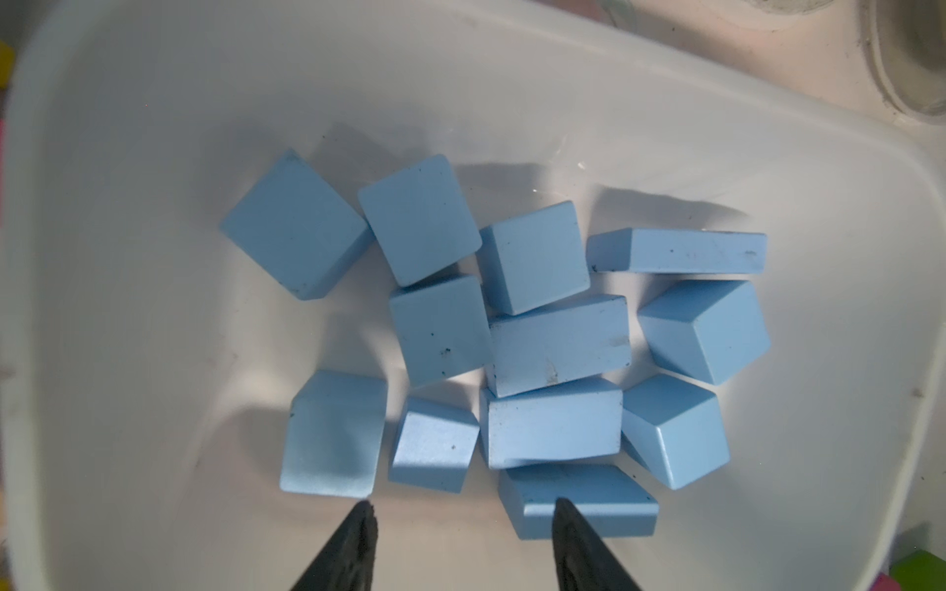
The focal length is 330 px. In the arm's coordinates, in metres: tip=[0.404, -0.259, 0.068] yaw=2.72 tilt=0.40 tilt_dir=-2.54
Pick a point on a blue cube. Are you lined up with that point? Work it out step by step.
Blue cube: pixel (297, 228)
Where the gripper would land: (441, 437)
Gap right in the image: about -0.045 m
Gap up in the image: about 0.074 m
Image right, in the arm's axes = (cos(yaw), sin(yaw)) = (cos(2.72), sin(2.72)) = (-0.912, 0.409)
Image up, in the arm's axes = (-sin(yaw), cos(yaw)) = (-0.409, -0.912)
Move = gap right * image right + gap up * image up = -0.045 * (-0.912, 0.409) + 0.074 * (-0.409, -0.912) = (0.011, -0.086) m
Goal = tip + move = (0.404, -0.259) + (0.011, -0.086) = (0.415, -0.345) m
Distance to move = sqrt(0.011^2 + (-0.086)^2) = 0.087 m
Lined up (within 0.02 m)? 0.087 >= 0.02, so no
